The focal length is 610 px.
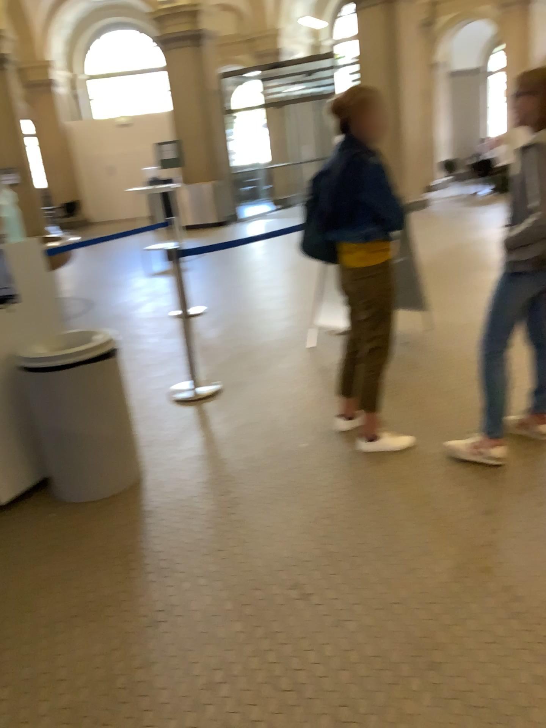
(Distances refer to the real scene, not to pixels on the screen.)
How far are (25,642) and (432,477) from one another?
1730mm

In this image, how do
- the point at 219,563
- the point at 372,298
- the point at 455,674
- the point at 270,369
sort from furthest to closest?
the point at 270,369, the point at 372,298, the point at 219,563, the point at 455,674

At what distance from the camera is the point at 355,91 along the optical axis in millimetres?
2586

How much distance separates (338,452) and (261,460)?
0.39 m

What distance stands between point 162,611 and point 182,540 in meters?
0.41

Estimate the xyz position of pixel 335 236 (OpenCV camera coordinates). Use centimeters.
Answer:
(28, -58, 280)

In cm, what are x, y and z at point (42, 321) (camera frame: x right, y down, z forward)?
(-116, -20, 306)

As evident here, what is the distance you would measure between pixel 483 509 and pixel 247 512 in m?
0.97

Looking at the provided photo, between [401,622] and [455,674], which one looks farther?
[401,622]

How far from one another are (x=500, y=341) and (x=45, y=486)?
2287mm

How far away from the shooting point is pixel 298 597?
208 cm

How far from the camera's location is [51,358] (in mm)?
2678

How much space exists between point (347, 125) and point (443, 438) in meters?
1.57

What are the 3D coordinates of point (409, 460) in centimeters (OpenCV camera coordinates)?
(64, 47, 287)

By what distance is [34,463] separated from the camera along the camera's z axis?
3.00 m

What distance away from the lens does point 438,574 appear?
2117mm

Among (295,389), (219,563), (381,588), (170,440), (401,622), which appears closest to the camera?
(401,622)

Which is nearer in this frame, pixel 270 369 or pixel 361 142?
pixel 361 142

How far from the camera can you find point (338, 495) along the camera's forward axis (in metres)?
2.67

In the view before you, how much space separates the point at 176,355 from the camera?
475 cm

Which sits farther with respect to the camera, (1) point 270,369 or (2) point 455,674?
(1) point 270,369

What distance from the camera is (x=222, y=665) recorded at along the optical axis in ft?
6.01

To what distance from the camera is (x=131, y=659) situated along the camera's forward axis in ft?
6.22
